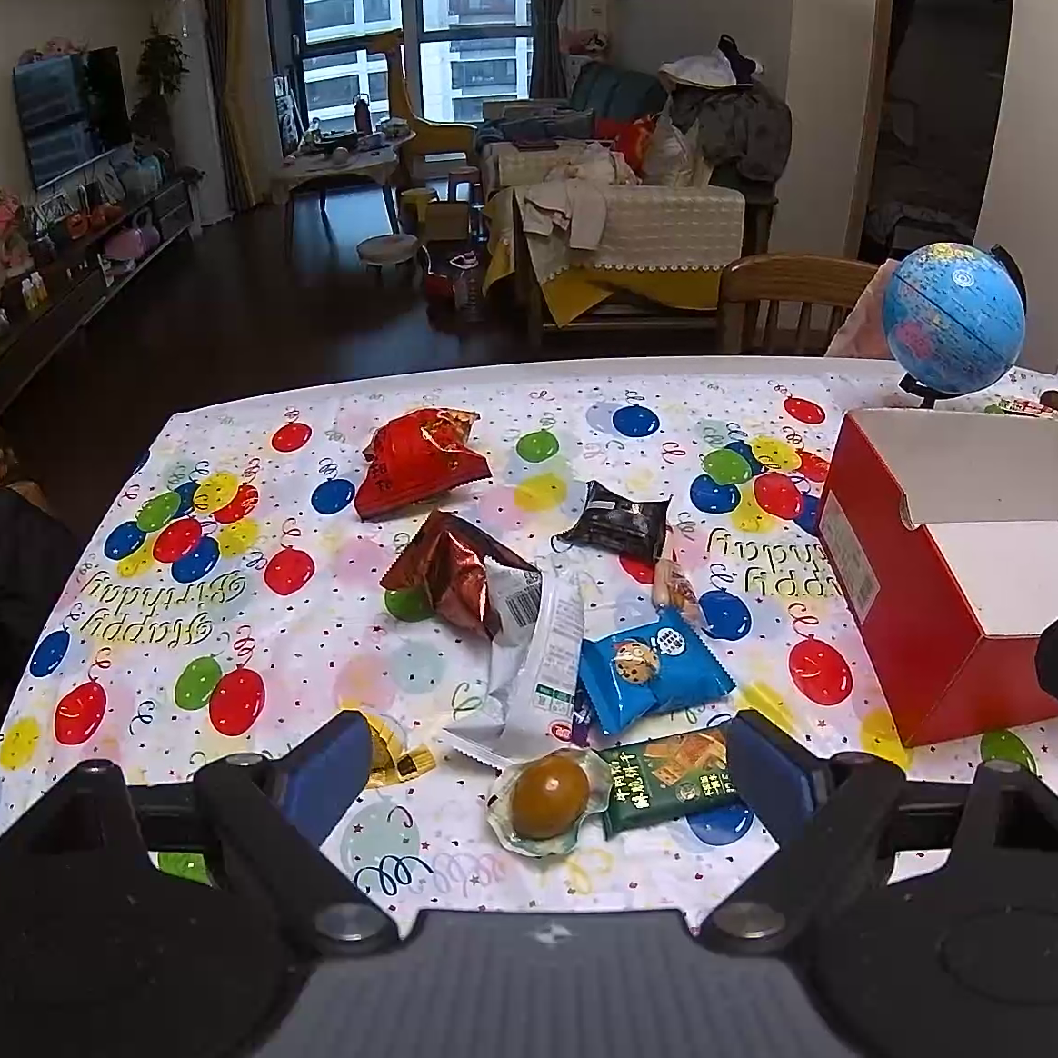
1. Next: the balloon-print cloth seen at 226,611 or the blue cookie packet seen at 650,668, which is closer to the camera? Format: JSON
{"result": "blue cookie packet"}
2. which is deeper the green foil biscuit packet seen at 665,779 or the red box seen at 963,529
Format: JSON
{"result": "red box"}
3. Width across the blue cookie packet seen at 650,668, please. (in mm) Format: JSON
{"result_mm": 52}
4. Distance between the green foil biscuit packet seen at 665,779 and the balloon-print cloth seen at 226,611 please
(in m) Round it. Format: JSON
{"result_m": 0.32}
